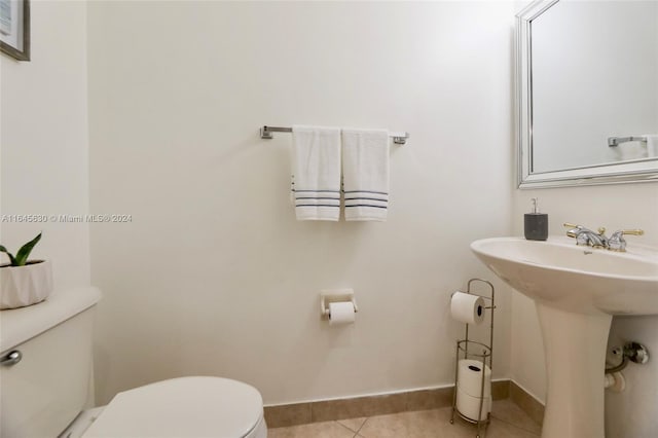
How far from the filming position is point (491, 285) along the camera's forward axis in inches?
50.5

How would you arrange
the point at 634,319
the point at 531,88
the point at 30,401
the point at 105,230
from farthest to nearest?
1. the point at 531,88
2. the point at 105,230
3. the point at 634,319
4. the point at 30,401

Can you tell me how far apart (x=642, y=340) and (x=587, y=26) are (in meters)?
1.15

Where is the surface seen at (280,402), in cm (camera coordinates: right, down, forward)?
(-22, 81, 123)

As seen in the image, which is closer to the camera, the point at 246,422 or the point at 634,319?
the point at 246,422

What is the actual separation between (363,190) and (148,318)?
1.02 metres

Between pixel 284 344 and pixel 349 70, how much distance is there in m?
1.25

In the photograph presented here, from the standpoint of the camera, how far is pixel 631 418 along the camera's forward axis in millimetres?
890

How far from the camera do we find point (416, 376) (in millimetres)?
1336

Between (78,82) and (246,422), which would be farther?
(78,82)

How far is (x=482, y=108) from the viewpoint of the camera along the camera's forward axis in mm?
1356

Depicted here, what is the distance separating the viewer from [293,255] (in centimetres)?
122

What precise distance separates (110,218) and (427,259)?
4.47 feet

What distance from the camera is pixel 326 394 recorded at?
49.8 inches

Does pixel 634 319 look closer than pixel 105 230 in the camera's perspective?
Yes

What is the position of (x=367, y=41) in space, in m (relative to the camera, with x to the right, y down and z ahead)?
(0.17, -0.79, 1.25)

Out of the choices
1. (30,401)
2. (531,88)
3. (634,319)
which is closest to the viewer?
(30,401)

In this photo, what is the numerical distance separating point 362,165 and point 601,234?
836 millimetres

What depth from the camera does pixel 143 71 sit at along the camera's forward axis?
110 cm

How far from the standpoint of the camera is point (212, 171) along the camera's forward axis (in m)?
1.15

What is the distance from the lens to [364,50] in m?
1.25

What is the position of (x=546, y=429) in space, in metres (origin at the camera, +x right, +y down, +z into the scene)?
(0.73, 0.70, 0.93)

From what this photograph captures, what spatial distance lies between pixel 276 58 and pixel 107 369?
145cm
